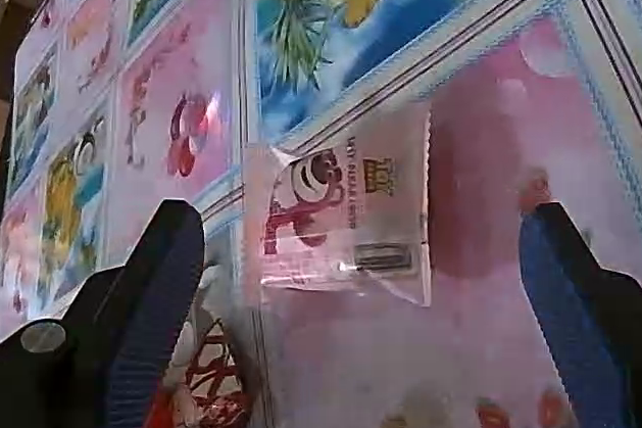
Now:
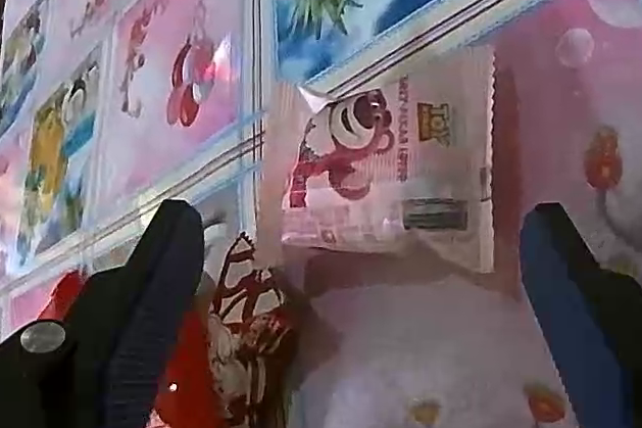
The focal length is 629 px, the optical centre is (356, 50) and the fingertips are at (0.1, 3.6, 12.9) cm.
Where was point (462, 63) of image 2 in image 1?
[408, 119]
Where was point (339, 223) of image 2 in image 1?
[305, 266]
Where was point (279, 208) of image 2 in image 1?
[257, 255]
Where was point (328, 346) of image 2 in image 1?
[306, 373]
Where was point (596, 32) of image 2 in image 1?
[528, 81]
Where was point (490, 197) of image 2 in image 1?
[427, 241]
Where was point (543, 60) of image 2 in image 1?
[482, 109]
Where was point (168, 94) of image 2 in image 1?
[168, 146]
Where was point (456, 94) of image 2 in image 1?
[401, 148]
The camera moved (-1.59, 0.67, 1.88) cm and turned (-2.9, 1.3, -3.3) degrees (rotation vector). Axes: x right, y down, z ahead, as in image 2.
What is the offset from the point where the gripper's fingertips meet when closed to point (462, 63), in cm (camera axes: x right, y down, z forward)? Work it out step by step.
Match in image 1: (408, 119)
Lens distortion: small
Without the rotation = (408, 119) rotated by (2.9, -1.3, 3.3) degrees = (390, 89)
Parallax in x = 390 - 462 = -72 px
Pixels from centre = 390 - 356 = 34 px
Depth = (focal length * move right - pixels from centre * move ahead) / parallax = (629 * (-1.59) - 34 * 1.88) / (-72) = (-1000.11 - 63.92) / (-72) = -1064.03 / (-72) = 14.8 cm
Right of the camera = (x - centre x) * depth / focal length = (462 - 356) * 14.8 / 629 = 2.5 cm
Down from the camera = (y - centre y) * depth / focal length = (63 - 50) * 14.8 / 629 = 0.3 cm
From the fingertips = (right, down, depth) - fingertips = (2.5, 0.3, 14.8) - (0.1, 3.6, 12.9) = (2.4, -3.3, 1.9) cm
Between the fingers? no
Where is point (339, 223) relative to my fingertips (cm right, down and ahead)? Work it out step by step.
Match in image 1: (305, 266)
Lens distortion: small
Without the rotation = (305, 266) rotated by (2.9, -1.3, 3.3) degrees = (280, 228)
Parallax in x = 280 - 339 = -59 px
Pixels from centre = 280 - 356 = -76 px
Depth = (focal length * move right - pixels from centre * move ahead) / parallax = (629 * (-1.59) - (-76) * 1.88) / (-59) = (-1000.11 - (-142.88)) / (-59) = -857.23 / (-59) = 14.5 cm
Right of the camera = (x - centre x) * depth / focal length = (339 - 356) * 14.5 / 629 = -0.4 cm
Down from the camera = (y - centre y) * depth / focal length = (223 - 50) * 14.5 / 629 = 4.0 cm
From the fingertips = (right, down, depth) - fingertips = (-0.4, 4.0, 14.5) - (0.1, 3.6, 12.9) = (-0.5, 0.4, 1.6) cm
Between the fingers? maybe
